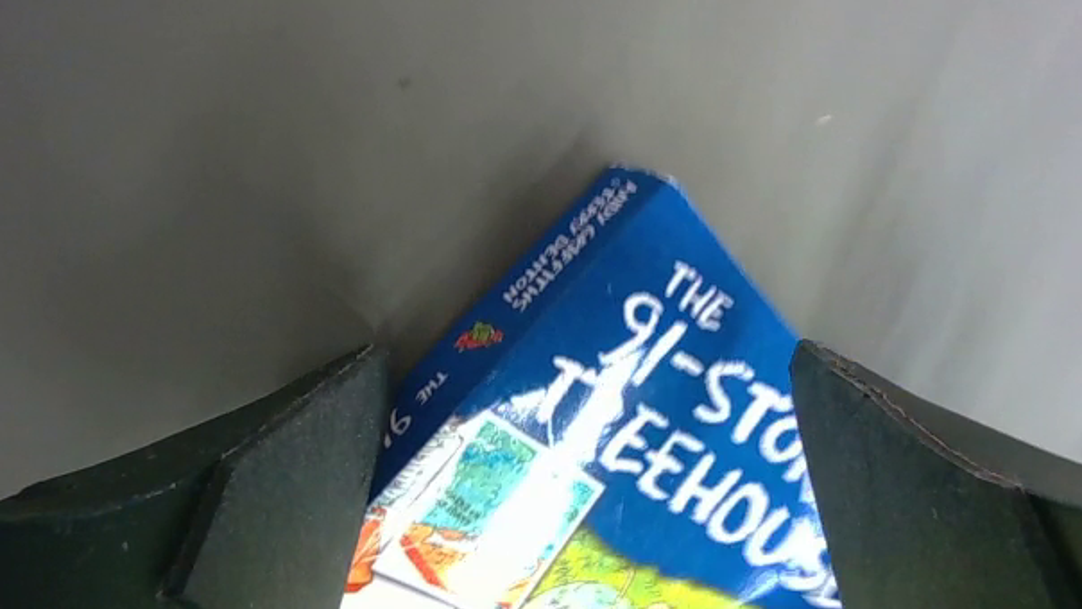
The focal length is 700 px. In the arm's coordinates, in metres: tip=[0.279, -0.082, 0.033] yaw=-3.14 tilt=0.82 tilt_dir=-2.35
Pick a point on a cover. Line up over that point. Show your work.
Cover: pixel (663, 446)
Spot straight below the gripper: (586, 359)
Offset right in the image ≈ 0.011 m
Offset up in the image ≈ -0.019 m
Image right, in the arm's axes = (cos(yaw), sin(yaw)) = (cos(-3.14), sin(-3.14)) = (-1.000, -0.002)
Image up, in the arm's axes = (-sin(yaw), cos(yaw)) = (0.002, -1.000)
Move = offset right * image right + offset up * image up = 0.011 * (-1.000, -0.002) + (-0.019) * (0.002, -1.000) = (-0.011, 0.019) m
Target = tip + move = (0.279, -0.082) + (-0.011, 0.019) = (0.268, -0.063) m
Distance to move = sqrt((-0.011)^2 + 0.019^2) = 0.022 m
Lined up already (within 0.02 m)? 0.022 >= 0.02, so no
